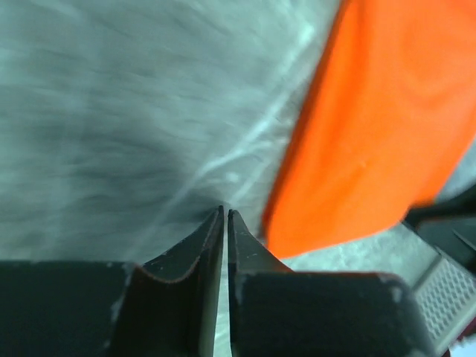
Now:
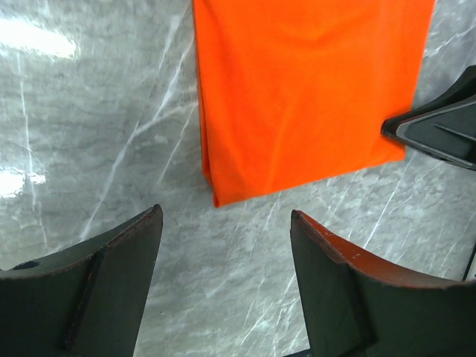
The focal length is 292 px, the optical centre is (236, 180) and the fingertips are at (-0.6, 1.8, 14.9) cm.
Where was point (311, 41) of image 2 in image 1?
[424, 99]
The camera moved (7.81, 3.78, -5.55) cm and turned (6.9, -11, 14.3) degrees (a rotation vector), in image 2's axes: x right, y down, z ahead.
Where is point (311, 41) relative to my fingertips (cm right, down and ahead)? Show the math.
Same point in image 1: (424, 99)
Lens distortion: small
Corrected for the turn = (424, 99) rotated by (-6.9, 11, -14.3) degrees = (479, 71)
Parallax in x = 479 - 311 = 168 px
Pixels from centre = 479 - 236 = 243 px
Depth = (focal length * move right - pixels from centre * move ahead) / parallax = (292 * 7.81 - 243 * (-5.55)) / 168 = (2280.52 - (-1348.65)) / 168 = 3629.17 / 168 = 21.6 cm
Right of the camera = (x - centre x) * depth / focal length = (311 - 236) * 21.6 / 292 = 5.5 cm
Down from the camera = (y - centre y) * depth / focal length = (41 - 180) * 21.6 / 292 = -10.3 cm
From the fingertips = (right, down, depth) - fingertips = (5.5, -10.3, 21.6) - (-0.6, 1.8, 14.9) = (6.1, -12.1, 6.7) cm
Is that point where the fingertips would close? no
